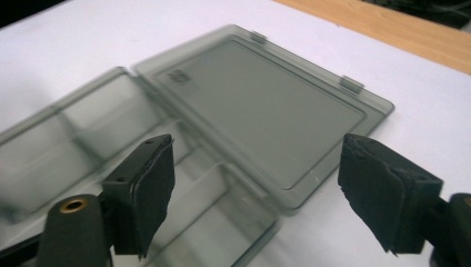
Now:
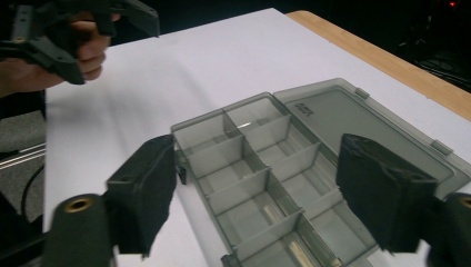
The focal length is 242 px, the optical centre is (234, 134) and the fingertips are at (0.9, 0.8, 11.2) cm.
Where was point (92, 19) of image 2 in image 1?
out of view
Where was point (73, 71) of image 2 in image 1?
out of view
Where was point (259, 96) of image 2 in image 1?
[110, 75]
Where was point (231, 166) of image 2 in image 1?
[87, 179]
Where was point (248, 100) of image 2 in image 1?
[93, 85]
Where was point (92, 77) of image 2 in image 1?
out of view
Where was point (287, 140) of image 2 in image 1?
[163, 124]
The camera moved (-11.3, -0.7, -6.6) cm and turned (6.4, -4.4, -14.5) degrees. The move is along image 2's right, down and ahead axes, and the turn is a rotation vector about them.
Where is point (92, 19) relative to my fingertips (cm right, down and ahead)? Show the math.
In image 1: out of view, so can't triangulate
Depth ≈ 26.4 cm
Right of the camera ≈ -15.7 cm
Down from the camera ≈ -12.7 cm
From the fingertips = (right, down, depth) - fingertips = (-15.7, -12.7, 26.4) - (0.9, 0.8, 11.2) = (-16.6, -13.5, 15.2) cm
Would closing now pinch that exact spot? no
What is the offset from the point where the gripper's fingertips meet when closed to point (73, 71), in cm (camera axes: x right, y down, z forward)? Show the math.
In image 1: out of view, so can't triangulate
Depth ≈ 19.3 cm
Right of the camera ≈ -13.0 cm
Down from the camera ≈ -5.0 cm
From the fingertips = (right, down, depth) - fingertips = (-13.0, -5.0, 19.3) - (0.9, 0.8, 11.2) = (-13.9, -5.8, 8.1) cm
Would closing now pinch that exact spot? no
